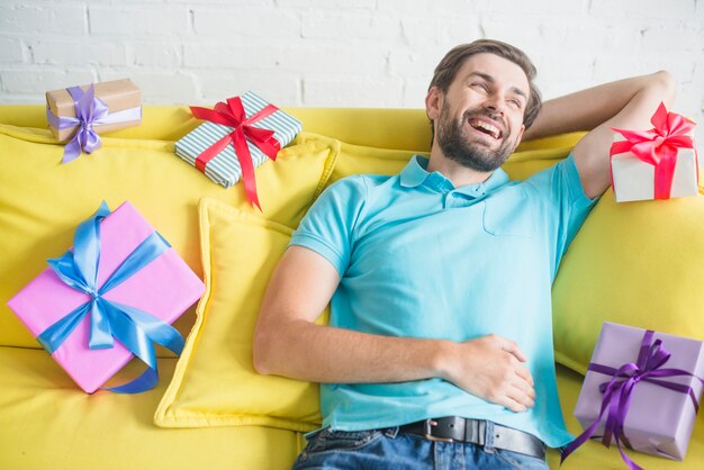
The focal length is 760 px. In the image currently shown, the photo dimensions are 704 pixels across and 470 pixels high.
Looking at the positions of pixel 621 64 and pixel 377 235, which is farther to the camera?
pixel 621 64

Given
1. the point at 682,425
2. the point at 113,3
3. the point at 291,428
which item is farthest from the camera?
the point at 113,3

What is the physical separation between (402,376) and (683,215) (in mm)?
628

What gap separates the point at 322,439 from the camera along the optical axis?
138 centimetres

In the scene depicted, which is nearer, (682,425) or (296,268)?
(682,425)

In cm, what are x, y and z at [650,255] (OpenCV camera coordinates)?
(57, 4, 145)

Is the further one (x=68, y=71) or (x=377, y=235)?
(x=68, y=71)

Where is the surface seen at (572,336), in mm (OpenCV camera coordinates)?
(447, 206, 1536)

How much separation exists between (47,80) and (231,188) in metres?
0.90

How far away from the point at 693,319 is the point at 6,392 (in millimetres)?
1313

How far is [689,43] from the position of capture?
2.35m

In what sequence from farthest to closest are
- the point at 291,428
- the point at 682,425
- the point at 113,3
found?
1. the point at 113,3
2. the point at 291,428
3. the point at 682,425

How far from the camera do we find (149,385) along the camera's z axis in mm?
1547

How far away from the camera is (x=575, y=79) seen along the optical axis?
2.37 metres

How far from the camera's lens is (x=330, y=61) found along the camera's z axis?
7.50 ft

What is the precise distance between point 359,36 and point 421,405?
4.24ft

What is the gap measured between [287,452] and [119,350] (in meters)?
0.41

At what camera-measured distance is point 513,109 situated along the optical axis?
5.52ft

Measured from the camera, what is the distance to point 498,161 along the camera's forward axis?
5.41 ft

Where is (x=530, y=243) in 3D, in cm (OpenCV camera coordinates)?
(36, 2, 154)

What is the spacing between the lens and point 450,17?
2.27 m

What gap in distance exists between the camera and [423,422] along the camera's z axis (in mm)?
1325

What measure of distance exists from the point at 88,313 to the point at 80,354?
0.28 feet
